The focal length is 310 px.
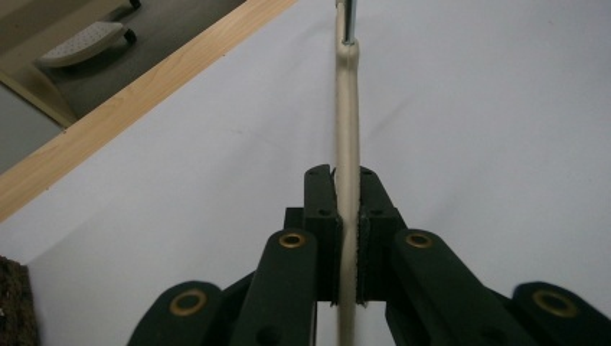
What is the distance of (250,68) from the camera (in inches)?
11.54

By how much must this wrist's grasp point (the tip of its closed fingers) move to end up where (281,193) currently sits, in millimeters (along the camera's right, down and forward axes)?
(-26, 7, 103)

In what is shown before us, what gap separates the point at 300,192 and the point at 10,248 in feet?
0.79

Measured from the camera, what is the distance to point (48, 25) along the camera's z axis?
3.330 feet

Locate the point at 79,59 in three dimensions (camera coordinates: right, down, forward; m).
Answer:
(-1.056, -0.528, 1.447)

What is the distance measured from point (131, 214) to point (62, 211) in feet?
0.23

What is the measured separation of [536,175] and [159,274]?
244mm

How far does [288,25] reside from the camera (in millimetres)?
313

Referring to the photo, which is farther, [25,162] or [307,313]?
[25,162]

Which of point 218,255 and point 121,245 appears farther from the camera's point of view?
point 121,245

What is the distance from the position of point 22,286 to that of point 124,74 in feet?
4.86

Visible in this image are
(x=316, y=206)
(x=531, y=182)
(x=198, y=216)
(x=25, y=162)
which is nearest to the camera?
(x=316, y=206)

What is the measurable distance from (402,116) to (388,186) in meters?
0.06

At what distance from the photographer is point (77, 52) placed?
141.5cm

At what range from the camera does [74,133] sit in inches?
13.29

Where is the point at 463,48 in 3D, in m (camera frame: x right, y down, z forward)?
(0.124, -0.098, 0.245)

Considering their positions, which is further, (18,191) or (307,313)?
(18,191)

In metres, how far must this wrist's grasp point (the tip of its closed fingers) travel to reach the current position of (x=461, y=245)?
0.10

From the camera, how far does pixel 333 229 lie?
0.262ft

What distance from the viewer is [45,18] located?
1.00m

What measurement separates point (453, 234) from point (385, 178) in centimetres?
5.2

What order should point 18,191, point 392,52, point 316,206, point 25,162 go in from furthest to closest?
point 25,162, point 18,191, point 392,52, point 316,206

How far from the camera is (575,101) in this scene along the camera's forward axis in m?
0.20

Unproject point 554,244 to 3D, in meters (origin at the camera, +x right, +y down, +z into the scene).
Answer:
(0.130, 0.037, 0.163)

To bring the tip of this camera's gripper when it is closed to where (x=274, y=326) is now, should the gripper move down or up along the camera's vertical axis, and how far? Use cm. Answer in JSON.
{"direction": "down", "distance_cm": 1.6}

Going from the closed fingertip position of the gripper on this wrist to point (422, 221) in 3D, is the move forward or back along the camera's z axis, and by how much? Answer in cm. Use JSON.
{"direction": "forward", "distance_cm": 7.1}

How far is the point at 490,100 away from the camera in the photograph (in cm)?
21.5
